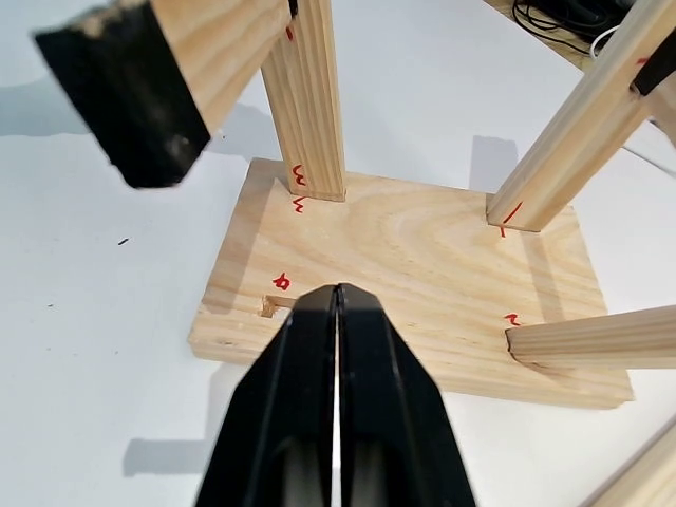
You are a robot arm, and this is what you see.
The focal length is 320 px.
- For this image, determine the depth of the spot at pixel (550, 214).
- That's 0.200 meters.
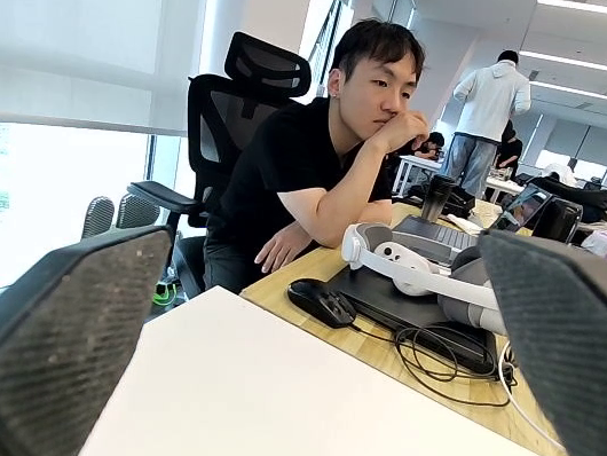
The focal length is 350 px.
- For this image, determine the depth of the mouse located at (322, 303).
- That's 0.475 meters.
